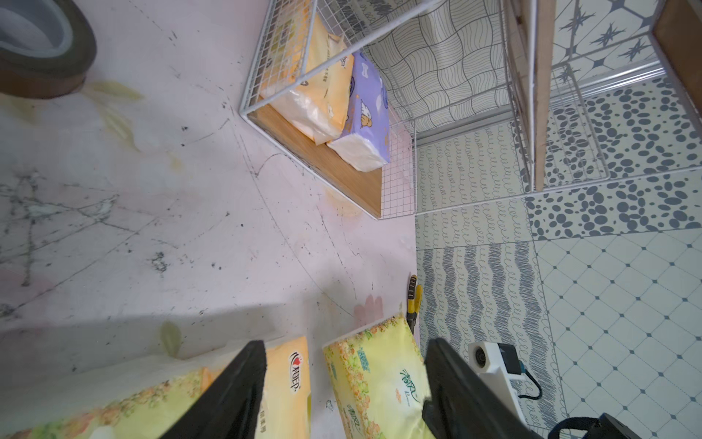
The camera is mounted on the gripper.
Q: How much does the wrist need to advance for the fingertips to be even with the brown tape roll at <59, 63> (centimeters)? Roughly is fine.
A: It's 9 cm.
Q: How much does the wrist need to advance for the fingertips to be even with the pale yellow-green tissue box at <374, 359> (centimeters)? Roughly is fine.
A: It's 9 cm.
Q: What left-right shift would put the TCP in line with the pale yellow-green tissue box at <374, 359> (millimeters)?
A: From here, 27 mm to the right.
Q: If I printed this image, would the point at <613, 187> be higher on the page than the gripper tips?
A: Yes.
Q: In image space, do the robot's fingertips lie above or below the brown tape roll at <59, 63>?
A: The robot's fingertips appear below the brown tape roll at <59, 63> in the camera image.
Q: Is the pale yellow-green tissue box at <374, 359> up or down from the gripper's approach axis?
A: Go down.
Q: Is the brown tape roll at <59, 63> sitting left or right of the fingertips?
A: Should be left.
